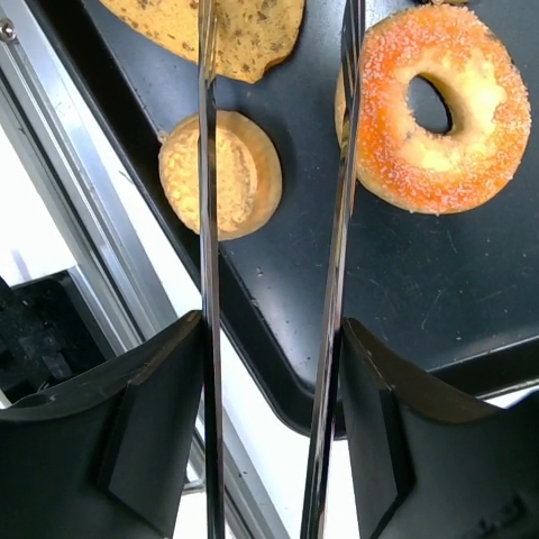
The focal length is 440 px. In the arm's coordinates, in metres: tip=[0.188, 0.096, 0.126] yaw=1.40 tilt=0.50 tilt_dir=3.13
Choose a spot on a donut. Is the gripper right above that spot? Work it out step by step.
Donut: at (421, 171)
Spot straight below the gripper: (297, 225)
Gap right in the image ≈ 0.059 m
Gap up in the image ≈ 0.039 m
Image right, in the arm's axes = (cos(yaw), sin(yaw)) = (cos(1.40), sin(1.40)) = (0.170, 0.985)
Image up, in the arm's axes = (-sin(yaw), cos(yaw)) = (-0.985, 0.170)
Move = gap right × image right + gap up × image up = 0.059 × (0.170, 0.985) + 0.039 × (-0.985, 0.170) = (-0.028, 0.065) m
Goal = tip + move = (0.188, 0.096) + (-0.028, 0.065) = (0.160, 0.161) m
Distance to move = √((-0.028)² + 0.065²) = 0.071 m
Lined up (within 0.02 m)? 0.071 ≥ 0.02, so no
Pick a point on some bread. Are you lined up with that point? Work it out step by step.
Bread: at (257, 30)
Spot straight below the gripper: (297, 225)
Gap right in the image ≈ -0.017 m
Gap up in the image ≈ 0.098 m
Image right, in the arm's axes = (cos(yaw), sin(yaw)) = (cos(1.40), sin(1.40)) = (0.170, 0.985)
Image up, in the arm's axes = (-sin(yaw), cos(yaw)) = (-0.985, 0.170)
Move = gap right × image right + gap up × image up = -0.017 × (0.170, 0.985) + 0.098 × (-0.985, 0.170) = (-0.099, 0.000) m
Goal = tip + move = (0.188, 0.096) + (-0.099, 0.000) = (0.089, 0.096) m
Distance to move = √((-0.099)² + 0.000²) = 0.099 m
Lined up (within 0.02 m)? 0.099 ≥ 0.02, so no
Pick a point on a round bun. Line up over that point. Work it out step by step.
Round bun: at (247, 157)
Spot straight below the gripper: (297, 225)
Gap right in the image ≈ -0.022 m
Gap up in the image ≈ 0.043 m
Image right, in the arm's axes = (cos(yaw), sin(yaw)) = (cos(1.40), sin(1.40)) = (0.170, 0.985)
Image up, in the arm's axes = (-sin(yaw), cos(yaw)) = (-0.985, 0.170)
Move = gap right × image right + gap up × image up = -0.022 × (0.170, 0.985) + 0.043 × (-0.985, 0.170) = (-0.046, -0.014) m
Goal = tip + move = (0.188, 0.096) + (-0.046, -0.014) = (0.142, 0.082) m
Distance to move = √((-0.046)² + (-0.014)²) = 0.048 m
Lined up already (within 0.02 m)? 0.048 ≥ 0.02, so no
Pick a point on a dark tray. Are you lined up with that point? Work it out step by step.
Dark tray: at (519, 291)
Spot straight below the gripper: (297, 225)
Gap right in the image ≈ 0.131 m
Gap up in the image ≈ -0.035 m
Image right, in the arm's axes = (cos(yaw), sin(yaw)) = (cos(1.40), sin(1.40)) = (0.170, 0.985)
Image up, in the arm's axes = (-sin(yaw), cos(yaw)) = (-0.985, 0.170)
Move = gap right × image right + gap up × image up = 0.131 × (0.170, 0.985) + (-0.035) × (-0.985, 0.170) = (0.057, 0.123) m
Goal = tip + move = (0.188, 0.096) + (0.057, 0.123) = (0.245, 0.219) m
Distance to move = √(0.057² + 0.123²) = 0.136 m
Lined up (within 0.02 m)? 0.136 ≥ 0.02, so no
